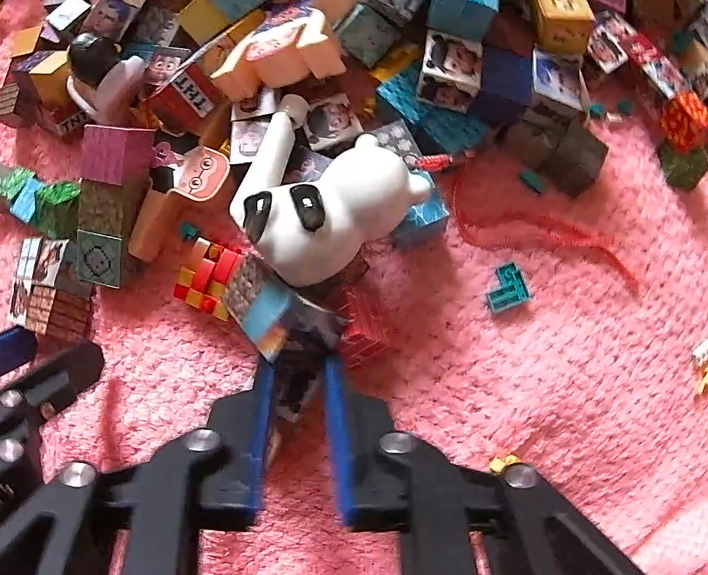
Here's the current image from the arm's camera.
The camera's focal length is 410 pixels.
the point at x=398, y=116 camera distance	14.6cm
deeper of the small dark photo-printed paper cube near x=295, y=391 and the point at x=493, y=260	the point at x=493, y=260
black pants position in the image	black pants not found
the point at x=545, y=97 distance to camera	12.3cm
